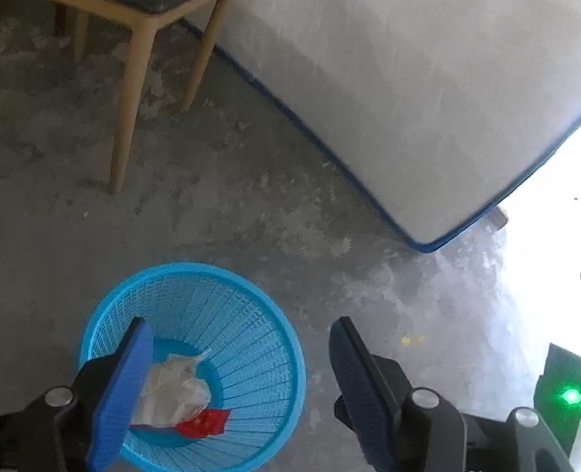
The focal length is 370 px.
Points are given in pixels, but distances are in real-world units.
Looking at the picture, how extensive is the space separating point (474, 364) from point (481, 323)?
0.489ft

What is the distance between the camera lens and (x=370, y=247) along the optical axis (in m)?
0.918

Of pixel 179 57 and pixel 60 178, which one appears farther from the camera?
pixel 179 57

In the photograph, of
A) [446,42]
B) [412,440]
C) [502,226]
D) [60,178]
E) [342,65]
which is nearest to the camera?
[412,440]

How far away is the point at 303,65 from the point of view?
941mm

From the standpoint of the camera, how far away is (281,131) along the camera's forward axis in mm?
999

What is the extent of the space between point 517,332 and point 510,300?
0.398ft

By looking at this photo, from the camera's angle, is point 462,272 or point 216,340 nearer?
point 216,340

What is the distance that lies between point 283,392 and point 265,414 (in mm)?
38

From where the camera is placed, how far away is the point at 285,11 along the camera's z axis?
88.0 centimetres

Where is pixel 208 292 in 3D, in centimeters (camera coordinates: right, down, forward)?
(-10.2, 7.1, 45.0)

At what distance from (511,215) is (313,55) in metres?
1.209

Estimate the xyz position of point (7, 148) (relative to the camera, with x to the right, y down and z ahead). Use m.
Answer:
(-0.579, -0.188, 0.583)

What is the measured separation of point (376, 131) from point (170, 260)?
24.17 inches

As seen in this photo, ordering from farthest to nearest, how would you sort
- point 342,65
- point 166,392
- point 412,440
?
point 342,65
point 166,392
point 412,440

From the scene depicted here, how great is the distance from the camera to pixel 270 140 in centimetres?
95.3

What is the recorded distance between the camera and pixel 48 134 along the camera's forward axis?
648 mm

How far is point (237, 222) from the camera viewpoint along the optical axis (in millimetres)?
766

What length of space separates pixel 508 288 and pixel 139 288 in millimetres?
1272

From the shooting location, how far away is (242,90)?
1.023 metres

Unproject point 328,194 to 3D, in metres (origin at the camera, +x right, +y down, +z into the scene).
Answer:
(0.098, -0.106, 0.947)

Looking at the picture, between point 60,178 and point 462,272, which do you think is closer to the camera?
point 60,178

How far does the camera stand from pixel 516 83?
665 mm
